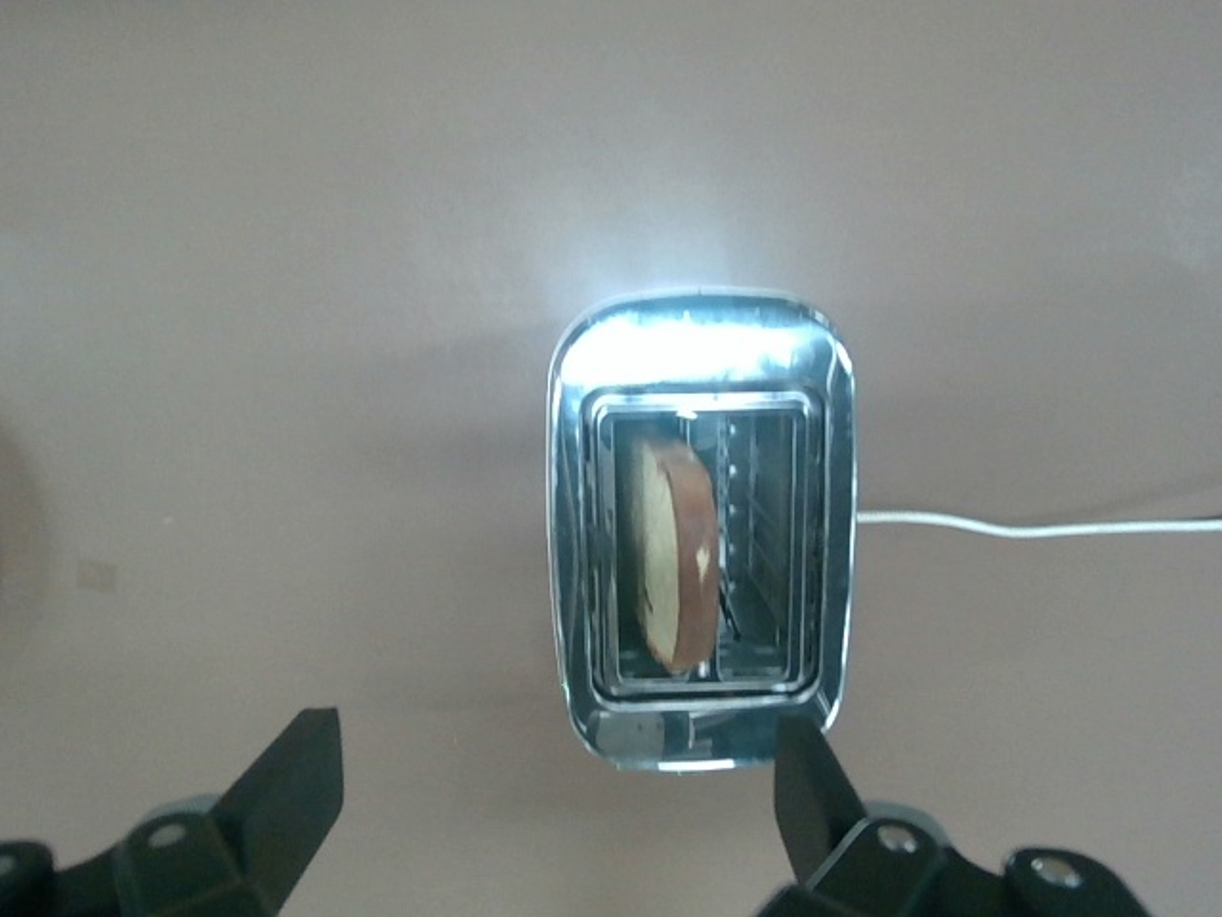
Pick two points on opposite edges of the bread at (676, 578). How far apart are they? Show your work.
True size ≈ 10.8 cm
Edges: (670, 439), (681, 671)
Size in pixels = √((681 − 670)² + (671 − 439)²) = 232 px
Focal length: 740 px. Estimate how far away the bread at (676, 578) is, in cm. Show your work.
Depth = focal length × true size / size in pixels = 740 × 10.8 / 232 = 34.4 cm
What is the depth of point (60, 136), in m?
0.507
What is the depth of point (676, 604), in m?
0.327
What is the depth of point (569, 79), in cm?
50.1
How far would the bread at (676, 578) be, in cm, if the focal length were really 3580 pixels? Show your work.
Depth = focal length × true size / size in pixels = 3580 × 10.8 / 232 = 166.7 cm
